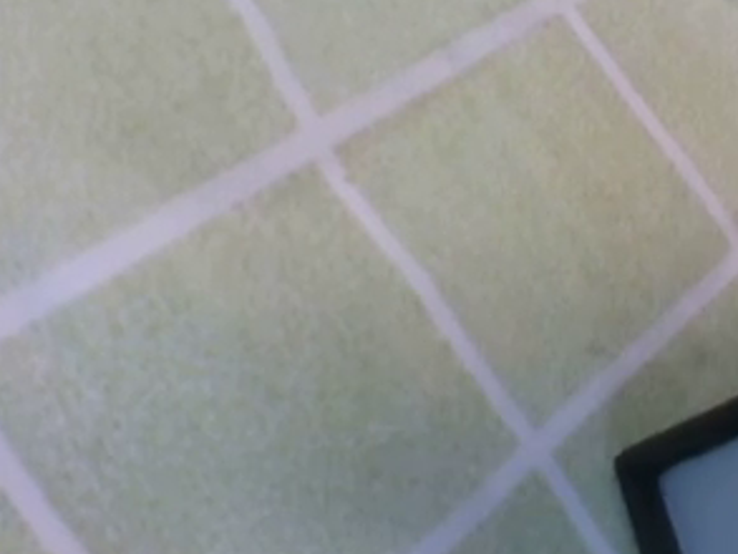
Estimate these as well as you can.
camera-to-spot at pixel (709,469) distance (inches) = 6
distance from the spot at pixel (489,270) to the spot at pixel (507,94) (inches) = 1
lens-to-spot at pixel (1,333) distance (inches) = 5
viewer distance to the spot at pixel (489,270) (inches) = 6
how much farther the spot at pixel (386,175) is than the spot at pixel (227,482) (inches) = 1
the spot at pixel (71,240) depth from viewpoint (inches) = 5
3D distance between the spot at pixel (709,469) and the spot at pixel (386,175) (inches) = 2
